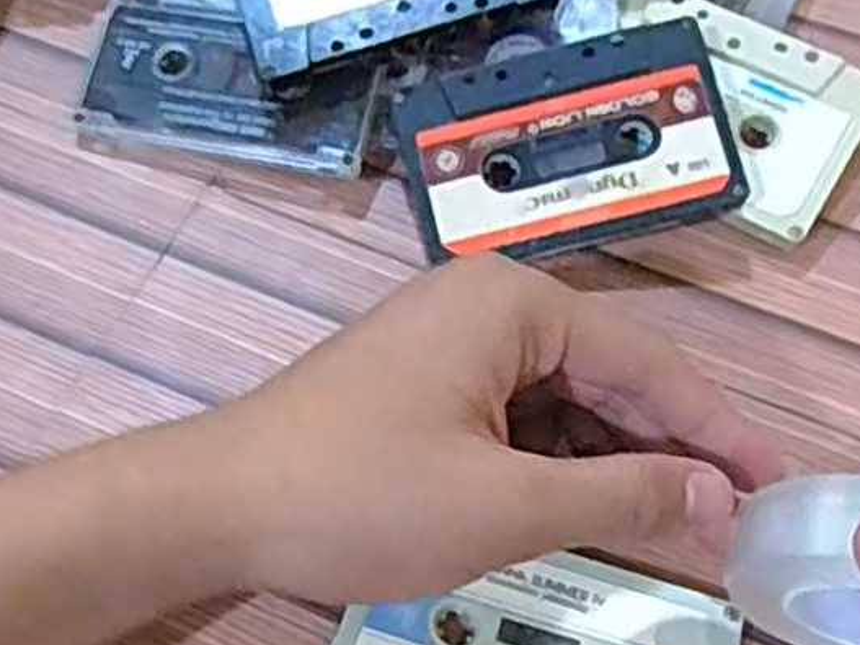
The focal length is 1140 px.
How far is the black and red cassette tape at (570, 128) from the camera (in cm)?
36.0
